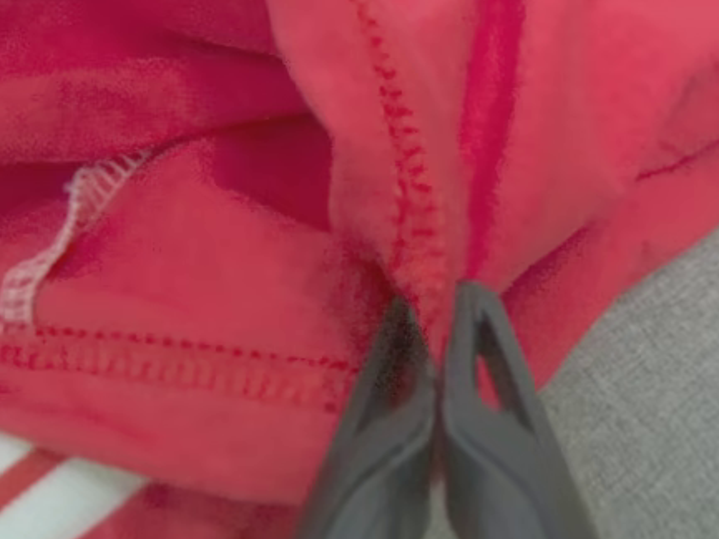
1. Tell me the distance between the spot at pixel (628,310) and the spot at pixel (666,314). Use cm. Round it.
1 cm.
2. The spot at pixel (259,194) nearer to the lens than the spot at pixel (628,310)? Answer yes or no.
Yes.
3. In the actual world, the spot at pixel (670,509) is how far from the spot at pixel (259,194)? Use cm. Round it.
9 cm.
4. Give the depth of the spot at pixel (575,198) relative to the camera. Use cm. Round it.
14 cm.
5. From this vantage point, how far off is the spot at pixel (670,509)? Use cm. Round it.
14 cm.
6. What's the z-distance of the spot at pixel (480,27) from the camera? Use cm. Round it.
15 cm.
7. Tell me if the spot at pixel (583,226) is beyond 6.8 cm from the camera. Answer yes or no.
Yes.
